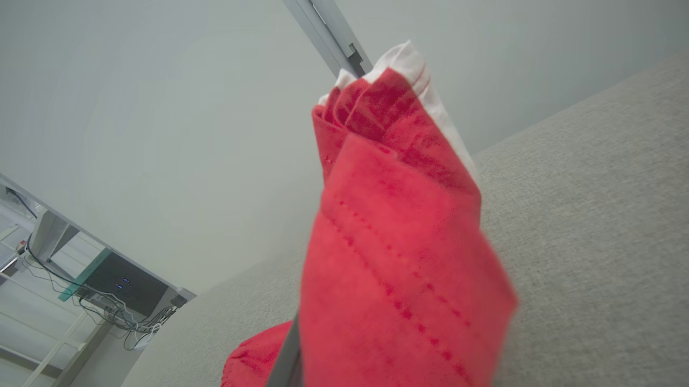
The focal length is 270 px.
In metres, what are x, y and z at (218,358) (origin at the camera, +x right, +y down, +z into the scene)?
(-0.135, 0.155, 0.284)

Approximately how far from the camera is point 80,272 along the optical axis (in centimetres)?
155.9

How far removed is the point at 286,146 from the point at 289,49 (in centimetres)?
20.3

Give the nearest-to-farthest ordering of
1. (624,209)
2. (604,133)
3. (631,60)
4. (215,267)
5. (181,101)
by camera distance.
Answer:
(624,209)
(604,133)
(631,60)
(181,101)
(215,267)

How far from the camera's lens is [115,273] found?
5.944 feet

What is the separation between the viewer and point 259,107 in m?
0.58

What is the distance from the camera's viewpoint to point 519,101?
508 millimetres

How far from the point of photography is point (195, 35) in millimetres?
498

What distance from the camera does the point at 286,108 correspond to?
572mm

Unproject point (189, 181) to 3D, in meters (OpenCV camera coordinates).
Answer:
(-0.424, -0.093, 0.728)

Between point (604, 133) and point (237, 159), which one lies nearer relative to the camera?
point (604, 133)

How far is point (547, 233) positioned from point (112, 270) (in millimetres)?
2407

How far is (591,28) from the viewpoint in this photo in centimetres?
41.7

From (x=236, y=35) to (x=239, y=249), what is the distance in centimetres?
62.1

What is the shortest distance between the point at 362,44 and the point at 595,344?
527mm

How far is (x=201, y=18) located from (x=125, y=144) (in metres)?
0.40

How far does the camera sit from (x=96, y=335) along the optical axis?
227.2cm

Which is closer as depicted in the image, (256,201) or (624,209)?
(624,209)

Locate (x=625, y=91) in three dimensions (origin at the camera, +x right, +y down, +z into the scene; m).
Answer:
(0.241, -0.107, 0.215)

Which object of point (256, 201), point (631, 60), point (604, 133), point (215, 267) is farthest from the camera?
point (215, 267)

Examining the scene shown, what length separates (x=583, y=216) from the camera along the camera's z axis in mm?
154

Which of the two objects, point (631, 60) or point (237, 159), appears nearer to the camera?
point (631, 60)

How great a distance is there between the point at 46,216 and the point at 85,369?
1.84 m
